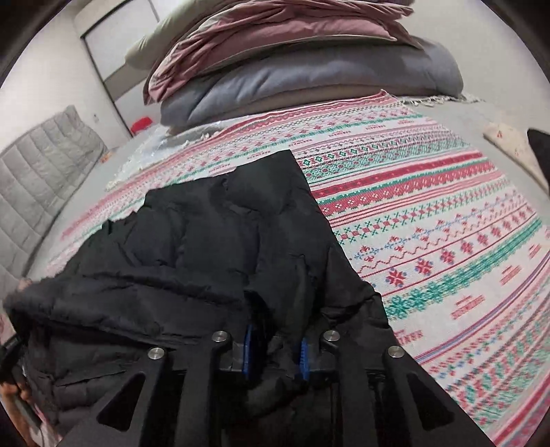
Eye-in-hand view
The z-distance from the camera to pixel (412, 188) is 19 centimetres.
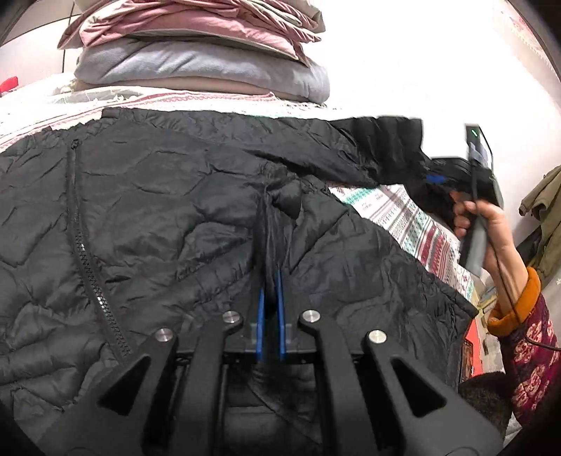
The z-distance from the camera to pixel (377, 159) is 33 centimetres.
